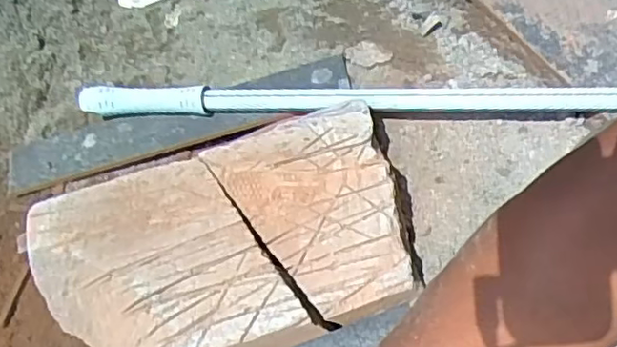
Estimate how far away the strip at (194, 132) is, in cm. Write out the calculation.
Opposite edges: (8, 174), (348, 76)
Actual size ≈ 39.6 cm
Size in the image = sqrt((348 - 8)^2 + (174 - 76)^2) = 354 px
Focal length ≈ 620 px
Distance = focal length * actual size / size in the image = 620 * 39.6 / 354 = 69.4 cm
